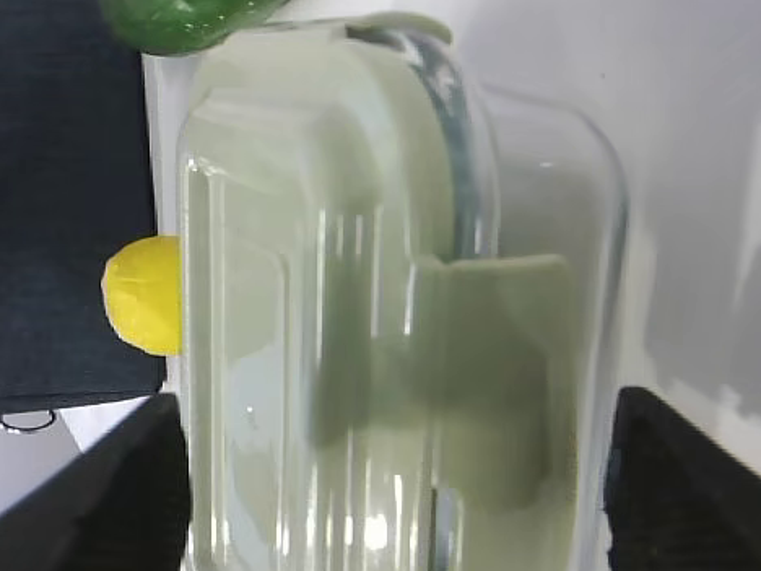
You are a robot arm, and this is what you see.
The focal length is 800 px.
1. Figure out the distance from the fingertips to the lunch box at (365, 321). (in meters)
0.020
